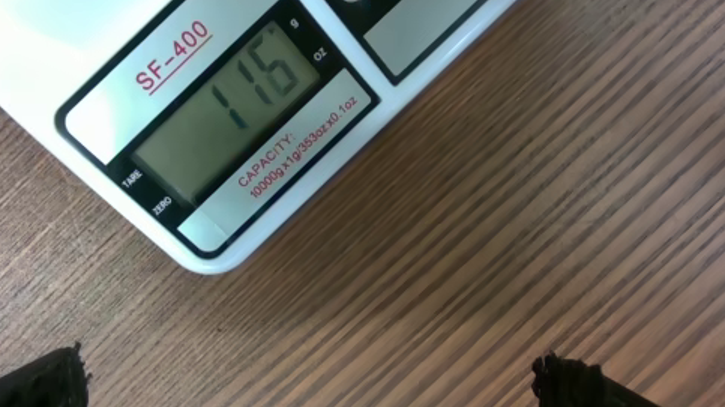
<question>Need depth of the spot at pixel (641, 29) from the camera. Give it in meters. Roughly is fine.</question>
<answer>It's about 0.17 m away.</answer>
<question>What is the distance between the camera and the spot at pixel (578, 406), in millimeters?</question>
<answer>It's 90 mm away.</answer>
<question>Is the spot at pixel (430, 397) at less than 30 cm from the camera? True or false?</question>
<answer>true</answer>
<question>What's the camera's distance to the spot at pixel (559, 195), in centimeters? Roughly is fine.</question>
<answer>Its depth is about 18 cm.</answer>
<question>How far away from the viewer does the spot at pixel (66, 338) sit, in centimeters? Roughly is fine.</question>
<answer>Around 15 cm.</answer>
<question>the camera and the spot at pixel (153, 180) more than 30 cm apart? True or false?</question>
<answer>false</answer>
